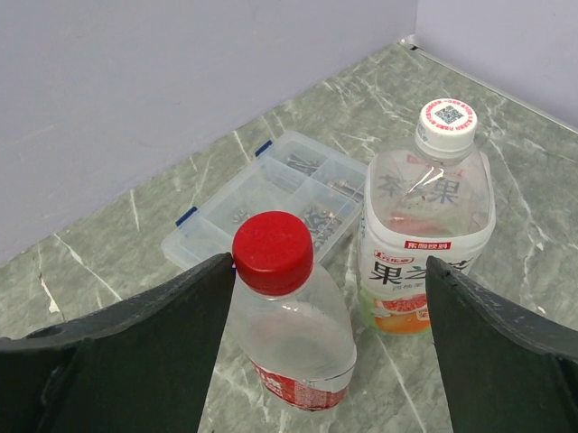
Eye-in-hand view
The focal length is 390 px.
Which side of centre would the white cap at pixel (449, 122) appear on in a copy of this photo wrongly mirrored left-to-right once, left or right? Left
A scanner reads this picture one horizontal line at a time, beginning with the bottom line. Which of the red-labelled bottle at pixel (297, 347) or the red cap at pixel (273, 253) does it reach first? The red-labelled bottle
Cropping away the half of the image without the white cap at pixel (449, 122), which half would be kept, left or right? Right
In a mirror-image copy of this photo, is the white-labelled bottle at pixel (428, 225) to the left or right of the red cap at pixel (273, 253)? Left
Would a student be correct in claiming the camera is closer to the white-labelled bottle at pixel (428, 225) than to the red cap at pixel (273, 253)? No
